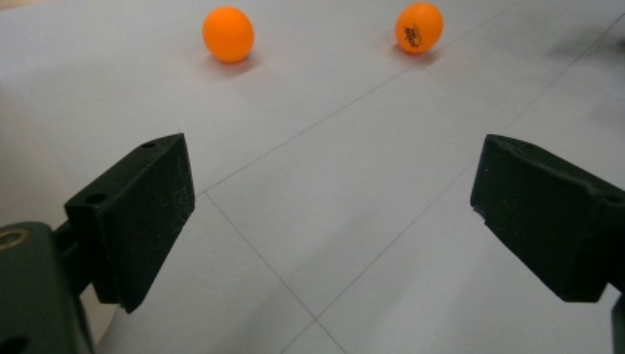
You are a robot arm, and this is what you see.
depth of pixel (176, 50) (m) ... 0.268
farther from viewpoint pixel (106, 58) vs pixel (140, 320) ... pixel (106, 58)
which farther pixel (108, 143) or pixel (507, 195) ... pixel (108, 143)
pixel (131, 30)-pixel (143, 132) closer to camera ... pixel (143, 132)
